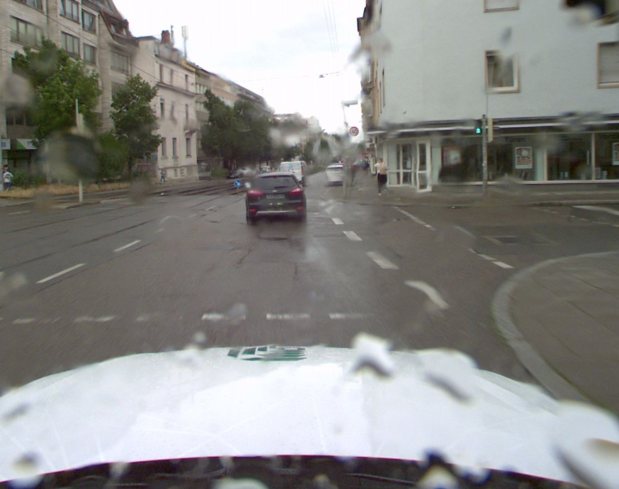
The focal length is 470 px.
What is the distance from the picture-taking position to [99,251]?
945 cm

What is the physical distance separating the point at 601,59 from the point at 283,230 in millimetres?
15005

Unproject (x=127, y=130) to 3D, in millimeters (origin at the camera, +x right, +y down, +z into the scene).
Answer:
(-18085, -11076, 44069)

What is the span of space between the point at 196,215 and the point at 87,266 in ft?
28.4

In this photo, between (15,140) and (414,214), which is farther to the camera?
(15,140)

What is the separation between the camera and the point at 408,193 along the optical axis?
20655mm

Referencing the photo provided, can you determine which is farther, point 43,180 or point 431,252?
point 43,180

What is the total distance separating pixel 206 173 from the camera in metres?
77.5

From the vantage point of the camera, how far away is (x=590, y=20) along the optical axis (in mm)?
3839

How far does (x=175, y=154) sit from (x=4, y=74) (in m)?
24.5

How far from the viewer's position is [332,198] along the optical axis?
69.8ft

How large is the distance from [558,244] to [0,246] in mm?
11278

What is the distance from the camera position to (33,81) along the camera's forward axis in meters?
30.0

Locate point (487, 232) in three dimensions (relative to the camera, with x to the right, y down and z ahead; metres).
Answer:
(3.85, -0.34, 11.00)

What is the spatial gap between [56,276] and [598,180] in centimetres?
1981

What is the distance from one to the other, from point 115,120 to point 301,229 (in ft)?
144

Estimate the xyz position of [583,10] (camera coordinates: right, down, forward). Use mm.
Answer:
(2169, -1858, 3787)

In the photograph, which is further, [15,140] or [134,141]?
[134,141]

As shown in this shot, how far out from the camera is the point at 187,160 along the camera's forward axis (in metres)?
57.8

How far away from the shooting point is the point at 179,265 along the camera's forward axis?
787 centimetres

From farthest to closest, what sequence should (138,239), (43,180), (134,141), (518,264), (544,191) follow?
(134,141) → (43,180) → (544,191) → (138,239) → (518,264)

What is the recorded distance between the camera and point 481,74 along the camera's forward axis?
19.0 m

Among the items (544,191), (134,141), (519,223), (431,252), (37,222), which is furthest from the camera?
(134,141)
